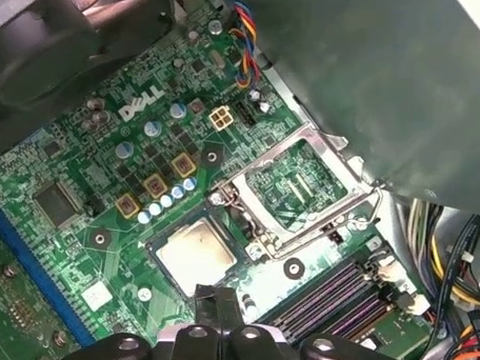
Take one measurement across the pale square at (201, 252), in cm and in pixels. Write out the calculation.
True span ~ 3.4 cm
Endpoints: (170, 275), (222, 238)
Span in the image = sqrt((222 - 170)**2 + (275 - 238)**2) = 64 px
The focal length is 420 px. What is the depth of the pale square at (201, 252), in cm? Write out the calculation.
Distance = focal length * true span / span in the image = 420 * 3.4 / 64 = 22.3 cm
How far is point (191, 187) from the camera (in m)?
0.218
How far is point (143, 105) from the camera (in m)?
0.227
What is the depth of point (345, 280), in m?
0.222
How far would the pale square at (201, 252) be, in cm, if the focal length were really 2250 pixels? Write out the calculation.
Distance = focal length * true span / span in the image = 2250 * 3.4 / 64 = 119.5 cm
